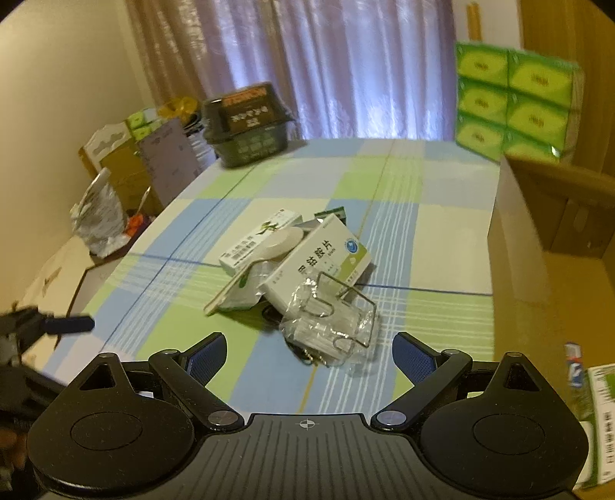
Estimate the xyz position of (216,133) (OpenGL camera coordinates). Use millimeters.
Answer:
(-197, 291, -561)

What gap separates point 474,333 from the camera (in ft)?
0.814

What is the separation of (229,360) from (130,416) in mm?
245

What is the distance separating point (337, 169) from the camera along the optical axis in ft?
1.766

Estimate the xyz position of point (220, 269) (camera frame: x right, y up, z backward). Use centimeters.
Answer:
(-12.1, -0.3, -39.3)

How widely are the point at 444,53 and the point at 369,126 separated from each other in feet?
1.932

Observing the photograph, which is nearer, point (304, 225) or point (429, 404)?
point (429, 404)

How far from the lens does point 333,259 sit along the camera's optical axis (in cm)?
30.2

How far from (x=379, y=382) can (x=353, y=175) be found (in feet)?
1.266

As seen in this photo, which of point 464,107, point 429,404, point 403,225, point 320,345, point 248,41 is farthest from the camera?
point 248,41

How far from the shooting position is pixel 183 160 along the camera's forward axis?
4.179ft

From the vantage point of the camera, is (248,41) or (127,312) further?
(248,41)

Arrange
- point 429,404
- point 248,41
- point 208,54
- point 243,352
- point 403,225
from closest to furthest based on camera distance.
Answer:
point 429,404, point 243,352, point 403,225, point 248,41, point 208,54

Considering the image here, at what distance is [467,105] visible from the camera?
1.527ft

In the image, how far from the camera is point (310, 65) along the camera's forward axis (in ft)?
3.970

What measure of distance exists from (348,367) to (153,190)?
3.803ft

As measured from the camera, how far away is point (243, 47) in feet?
3.803

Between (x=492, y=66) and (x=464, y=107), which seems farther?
(x=464, y=107)

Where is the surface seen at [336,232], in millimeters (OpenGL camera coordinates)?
(33, 38, -316)

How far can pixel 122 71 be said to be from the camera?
4.256 feet

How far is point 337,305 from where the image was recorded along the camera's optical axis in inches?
10.89

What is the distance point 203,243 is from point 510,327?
430 millimetres

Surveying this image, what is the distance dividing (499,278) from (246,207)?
1.345ft
